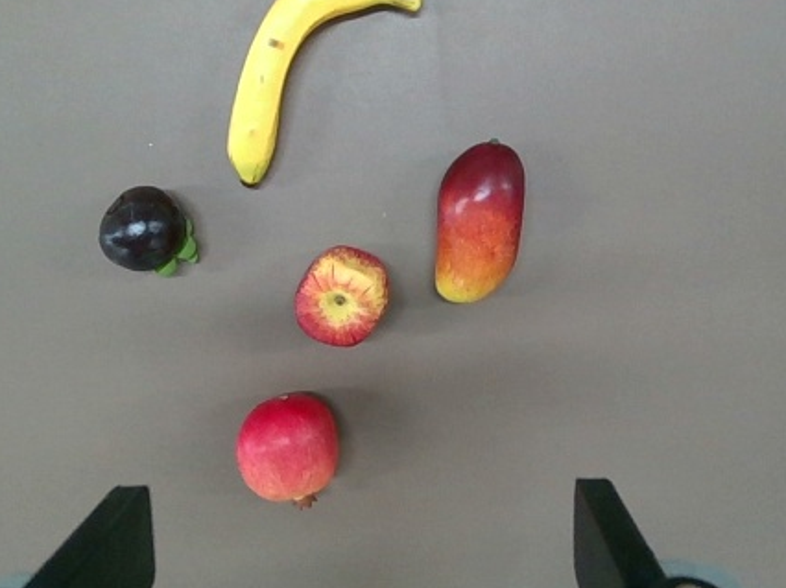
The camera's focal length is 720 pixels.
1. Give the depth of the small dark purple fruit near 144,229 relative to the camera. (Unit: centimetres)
50.9
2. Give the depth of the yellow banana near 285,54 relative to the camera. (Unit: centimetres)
51.3
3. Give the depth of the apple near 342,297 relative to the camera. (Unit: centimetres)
51.0
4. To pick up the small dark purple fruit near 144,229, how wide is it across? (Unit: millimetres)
58
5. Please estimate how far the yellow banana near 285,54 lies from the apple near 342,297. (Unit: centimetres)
17.9
